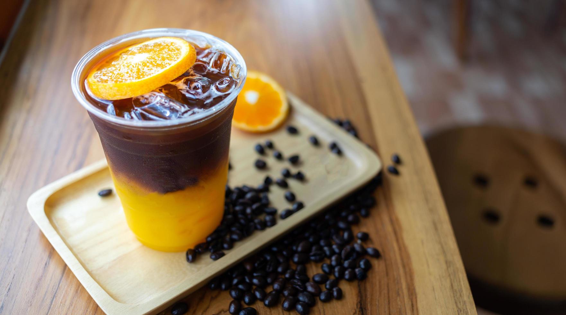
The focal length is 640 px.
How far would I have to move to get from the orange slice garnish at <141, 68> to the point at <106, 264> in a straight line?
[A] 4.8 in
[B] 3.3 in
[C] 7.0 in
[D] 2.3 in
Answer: [A]
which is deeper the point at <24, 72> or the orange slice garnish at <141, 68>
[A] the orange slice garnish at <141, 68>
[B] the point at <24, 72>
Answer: [B]
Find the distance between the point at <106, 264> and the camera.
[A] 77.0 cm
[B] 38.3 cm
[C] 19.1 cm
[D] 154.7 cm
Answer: [B]
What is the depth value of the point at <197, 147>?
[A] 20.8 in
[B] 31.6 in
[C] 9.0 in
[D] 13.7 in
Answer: [D]
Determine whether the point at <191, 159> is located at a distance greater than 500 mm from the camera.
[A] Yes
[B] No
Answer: [B]
